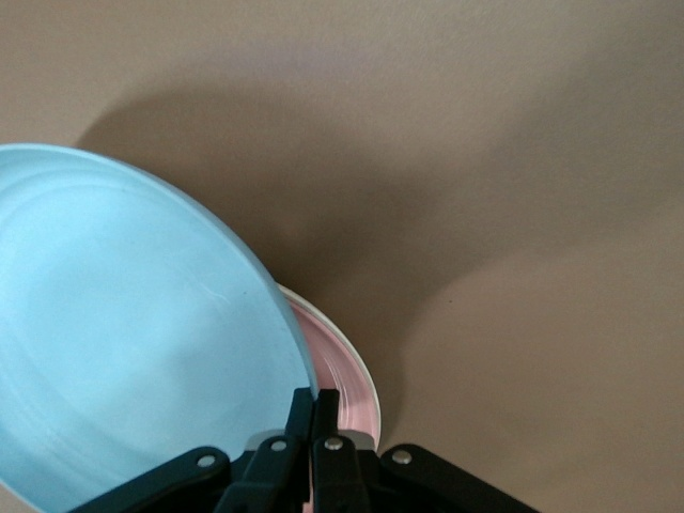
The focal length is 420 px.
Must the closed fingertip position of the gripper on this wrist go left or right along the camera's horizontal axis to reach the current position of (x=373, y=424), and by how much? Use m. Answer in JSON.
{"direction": "right", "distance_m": 0.027}

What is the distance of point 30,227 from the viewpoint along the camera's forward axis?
17.3cm

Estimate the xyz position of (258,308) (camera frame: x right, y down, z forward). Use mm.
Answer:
(-35, 20, 167)

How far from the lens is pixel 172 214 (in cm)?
15.8

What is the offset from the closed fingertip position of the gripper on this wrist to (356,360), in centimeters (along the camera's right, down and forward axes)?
(1.7, -0.7, 5.1)

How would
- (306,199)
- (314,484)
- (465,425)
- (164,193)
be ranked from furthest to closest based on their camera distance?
1. (465,425)
2. (306,199)
3. (164,193)
4. (314,484)

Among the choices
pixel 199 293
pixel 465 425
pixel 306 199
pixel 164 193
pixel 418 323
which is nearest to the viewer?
pixel 164 193

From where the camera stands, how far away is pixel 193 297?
17.6cm

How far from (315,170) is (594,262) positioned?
0.481 ft

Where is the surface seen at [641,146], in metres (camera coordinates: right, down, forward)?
(0.135, -0.050, 0.186)

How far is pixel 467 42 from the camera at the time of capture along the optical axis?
17.5cm

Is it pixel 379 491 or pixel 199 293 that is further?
pixel 199 293

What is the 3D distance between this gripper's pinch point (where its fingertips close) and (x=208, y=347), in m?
0.06

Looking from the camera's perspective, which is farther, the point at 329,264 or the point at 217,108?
the point at 329,264

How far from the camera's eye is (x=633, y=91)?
0.18m

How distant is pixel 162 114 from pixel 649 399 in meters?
0.30

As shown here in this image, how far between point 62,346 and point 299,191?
0.450ft

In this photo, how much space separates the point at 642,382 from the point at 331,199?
0.20 m

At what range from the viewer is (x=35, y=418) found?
20.0 cm

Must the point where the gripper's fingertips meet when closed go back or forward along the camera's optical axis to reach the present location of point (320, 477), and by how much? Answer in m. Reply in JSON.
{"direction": "back", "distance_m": 0.067}

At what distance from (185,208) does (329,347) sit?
10.4cm

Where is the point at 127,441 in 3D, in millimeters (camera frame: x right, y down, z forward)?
(-110, 93, 208)

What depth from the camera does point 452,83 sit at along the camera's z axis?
18.2 centimetres

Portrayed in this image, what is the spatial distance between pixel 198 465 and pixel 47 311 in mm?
137

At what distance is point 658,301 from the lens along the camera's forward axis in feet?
0.69

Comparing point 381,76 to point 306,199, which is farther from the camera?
point 306,199

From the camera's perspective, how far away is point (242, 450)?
19.4 cm
